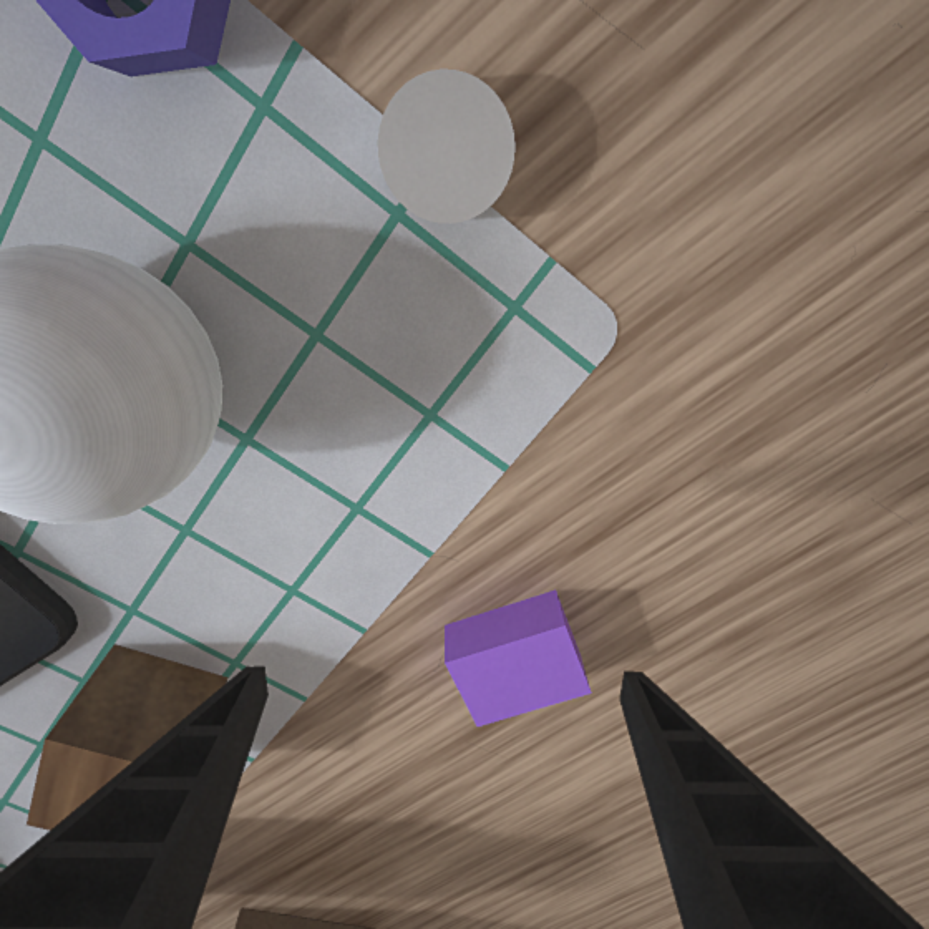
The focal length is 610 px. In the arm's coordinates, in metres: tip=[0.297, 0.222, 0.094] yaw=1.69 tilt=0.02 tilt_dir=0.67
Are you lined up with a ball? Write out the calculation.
Ball: pixel (97, 385)
Where the gripper would land: (446, 495)
Offset right in the picture ≈ -0.061 m
Offset up in the picture ≈ 0.047 m
Picture right, in the arm's axes = (cos(yaw), sin(yaw)) = (cos(1.69), sin(1.69)) = (-0.119, 0.993)
Picture up, in the arm's axes = (-sin(yaw), cos(yaw)) = (-0.993, -0.119)
Move = offset right · picture right + offset up · picture up = -0.061 · (-0.119, 0.993) + 0.047 · (-0.993, -0.119) = (-0.039, -0.066) m
New position = tip + move = (0.297, 0.222) + (-0.039, -0.066) = (0.258, 0.156) m
Distance to move = √((-0.039)² + (-0.066)²) = 0.077 m
Lined up (within 0.02 m)? 0.077 ≥ 0.02, so no
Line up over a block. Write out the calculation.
Block: pixel (515, 659)
Where the gripper would land: (446, 495)
Offset right in the picture ≈ 0.021 m
Offset up in the picture ≈ -0.045 m
Picture right, in the arm's axes = (cos(yaw), sin(yaw)) = (cos(1.69), sin(1.69)) = (-0.119, 0.993)
Picture up, in the arm's axes = (-sin(yaw), cos(yaw)) = (-0.993, -0.119)
Move = offset right · picture right + offset up · picture up = 0.021 · (-0.119, 0.993) + (-0.045) · (-0.993, -0.119) = (0.042, 0.026) m
New position = tip + move = (0.297, 0.222) + (0.042, 0.026) = (0.339, 0.248) m
Distance to move = √(0.042² + 0.026²) = 0.049 m
Lined up already (within 0.02 m)? 0.049 ≥ 0.02, so no
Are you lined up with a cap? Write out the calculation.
Cap: pixel (447, 146)
Where the gripper would land: (446, 495)
Offset right in the picture ≈ -0.002 m
Offset up in the picture ≈ 0.087 m
Picture right, in the arm's axes = (cos(yaw), sin(yaw)) = (cos(1.69), sin(1.69)) = (-0.119, 0.993)
Picture up, in the arm's axes = (-sin(yaw), cos(yaw)) = (-0.993, -0.119)
Move = offset right · picture right + offset up · picture up = -0.002 · (-0.119, 0.993) + 0.087 · (-0.993, -0.119) = (-0.086, -0.012) m
New position = tip + move = (0.297, 0.222) + (-0.086, -0.012) = (0.211, 0.210) m
Distance to move = √((-0.086)² + (-0.012)²) = 0.087 m
Lined up (within 0.02 m)? 0.087 ≥ 0.02, so no
